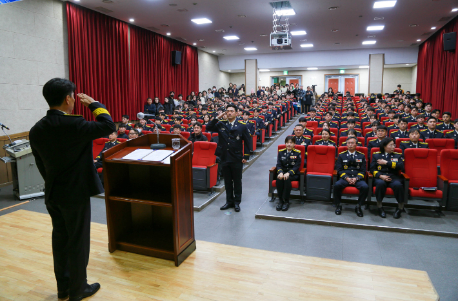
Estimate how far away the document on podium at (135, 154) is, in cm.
243.9
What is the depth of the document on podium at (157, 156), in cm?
237.9
